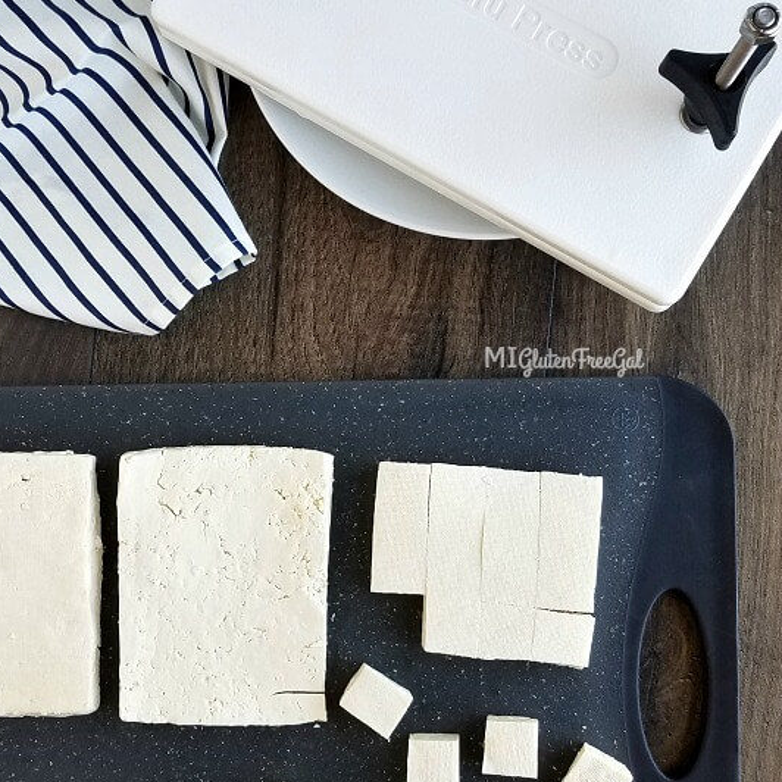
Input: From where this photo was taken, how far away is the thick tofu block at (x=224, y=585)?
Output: roughly 65.9 centimeters
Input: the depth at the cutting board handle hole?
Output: roughly 66.8 centimeters
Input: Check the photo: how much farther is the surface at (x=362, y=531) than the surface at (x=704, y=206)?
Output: roughly 9.6 centimeters
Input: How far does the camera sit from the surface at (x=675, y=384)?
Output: roughly 66.6 centimeters
